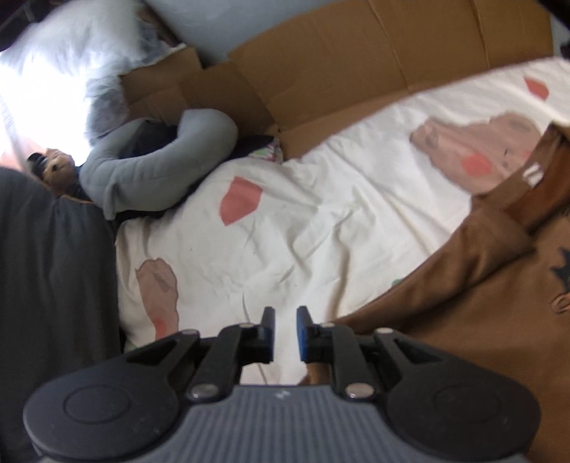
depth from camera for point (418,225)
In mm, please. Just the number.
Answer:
233
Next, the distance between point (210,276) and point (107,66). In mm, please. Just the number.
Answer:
475
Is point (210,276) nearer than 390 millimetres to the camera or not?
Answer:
Yes.
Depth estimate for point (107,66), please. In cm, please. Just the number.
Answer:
33.3
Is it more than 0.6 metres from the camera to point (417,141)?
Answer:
No.
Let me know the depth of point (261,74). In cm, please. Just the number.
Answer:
43.9
